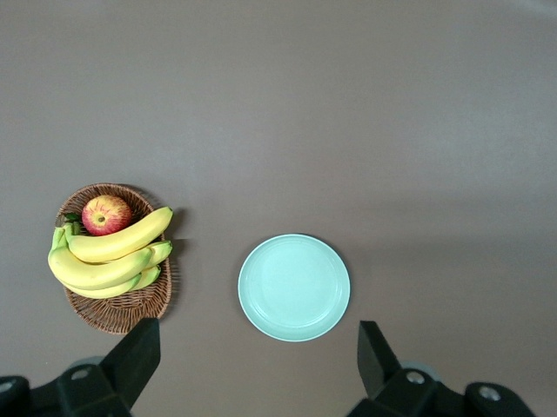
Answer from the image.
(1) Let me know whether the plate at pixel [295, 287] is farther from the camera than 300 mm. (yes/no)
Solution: Yes
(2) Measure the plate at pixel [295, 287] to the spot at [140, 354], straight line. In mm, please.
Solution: 501 mm
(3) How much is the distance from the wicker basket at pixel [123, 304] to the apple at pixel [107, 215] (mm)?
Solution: 191 mm
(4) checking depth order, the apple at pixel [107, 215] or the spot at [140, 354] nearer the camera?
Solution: The spot at [140, 354]
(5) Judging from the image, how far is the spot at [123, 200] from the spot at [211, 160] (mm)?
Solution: 176 mm
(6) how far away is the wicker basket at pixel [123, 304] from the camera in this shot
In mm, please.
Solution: 638 mm
